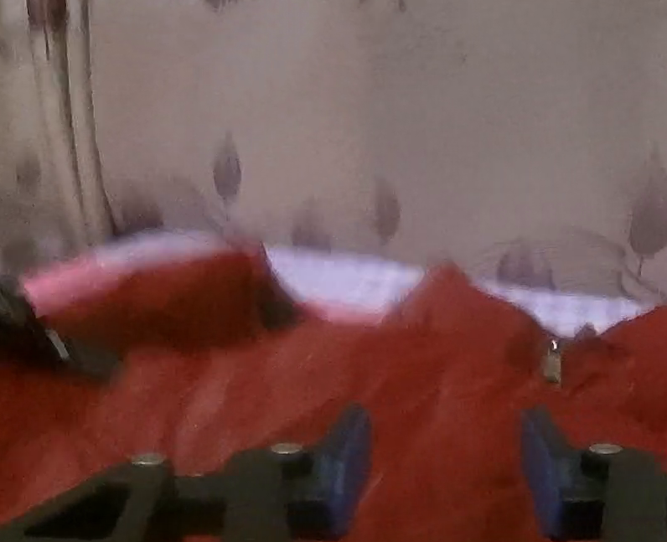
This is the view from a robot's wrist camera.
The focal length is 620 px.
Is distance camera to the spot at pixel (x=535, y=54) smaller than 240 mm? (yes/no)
No
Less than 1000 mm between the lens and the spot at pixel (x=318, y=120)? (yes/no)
Yes
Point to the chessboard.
This photo doesn't show any chessboard.
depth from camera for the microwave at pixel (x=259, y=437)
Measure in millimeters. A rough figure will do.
I can't tell, because I don't see any microwave.
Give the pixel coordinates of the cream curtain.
(x=538, y=90)
